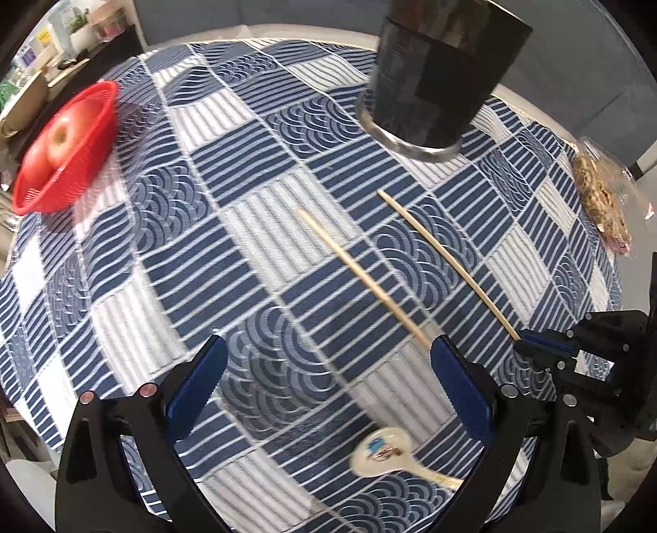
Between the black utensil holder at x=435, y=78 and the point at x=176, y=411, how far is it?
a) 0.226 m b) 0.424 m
a
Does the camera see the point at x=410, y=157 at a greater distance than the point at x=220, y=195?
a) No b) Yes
b
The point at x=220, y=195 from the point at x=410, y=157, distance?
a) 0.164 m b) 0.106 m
a
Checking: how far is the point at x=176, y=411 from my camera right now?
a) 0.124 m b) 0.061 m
b
